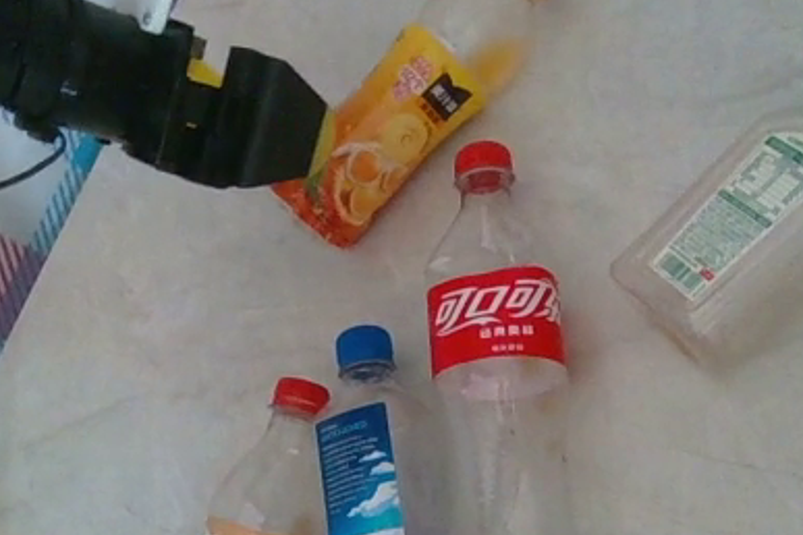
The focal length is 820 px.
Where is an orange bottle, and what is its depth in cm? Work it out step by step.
Location: (465, 46)
Opposite edges: (391, 49), (465, 120)
Span in the image = √((465 − 391)² + (120 − 49)²) = 103 px
True span ≈ 5.7 cm
Distance = focal length × true span / span in the image = 820 × 5.7 / 103 = 45.4 cm
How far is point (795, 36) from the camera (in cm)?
39.5
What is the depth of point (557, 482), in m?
0.356
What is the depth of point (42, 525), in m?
0.585
